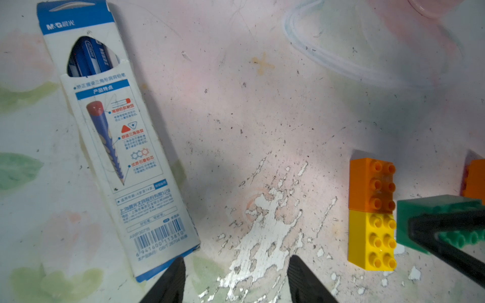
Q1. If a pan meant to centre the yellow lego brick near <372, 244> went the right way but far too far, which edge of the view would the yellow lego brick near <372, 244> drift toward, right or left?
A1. Left.

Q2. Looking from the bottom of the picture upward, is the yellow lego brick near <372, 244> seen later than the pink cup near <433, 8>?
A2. No.

